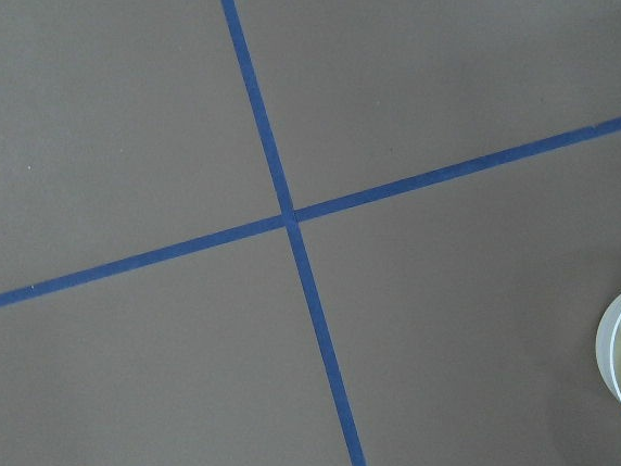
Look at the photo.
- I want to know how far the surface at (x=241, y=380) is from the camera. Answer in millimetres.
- 370 mm
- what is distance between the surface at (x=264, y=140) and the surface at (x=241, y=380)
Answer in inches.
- 7.1 in
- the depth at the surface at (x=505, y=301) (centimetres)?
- 36.1 cm
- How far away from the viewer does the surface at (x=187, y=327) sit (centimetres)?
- 37.6 cm
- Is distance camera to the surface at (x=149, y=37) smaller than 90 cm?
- Yes
